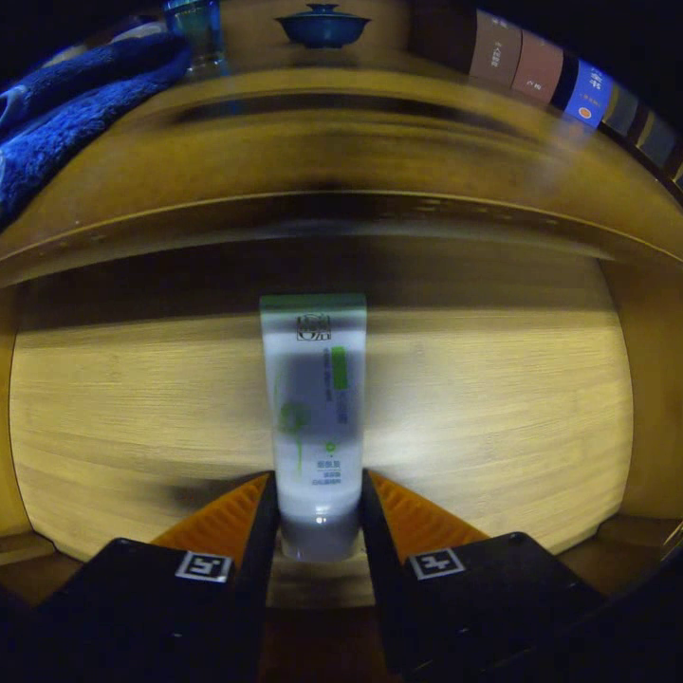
What's the white tube's width?
30 millimeters
Give an estimate of the distance between the drawer at [102, 418] and the white tube at [314, 407].
107 millimeters
